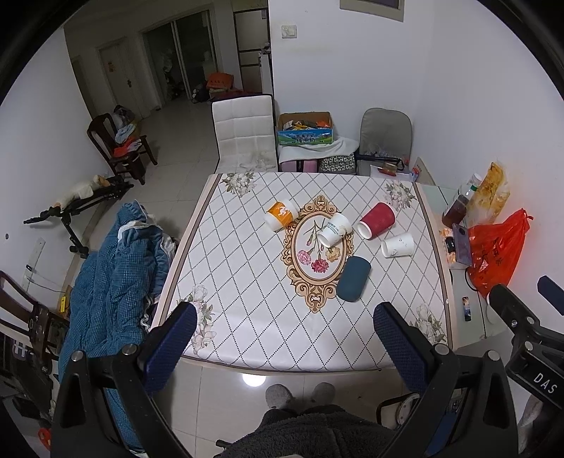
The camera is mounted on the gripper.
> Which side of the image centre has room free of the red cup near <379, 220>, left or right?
left
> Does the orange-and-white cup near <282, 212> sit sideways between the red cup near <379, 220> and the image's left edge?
yes
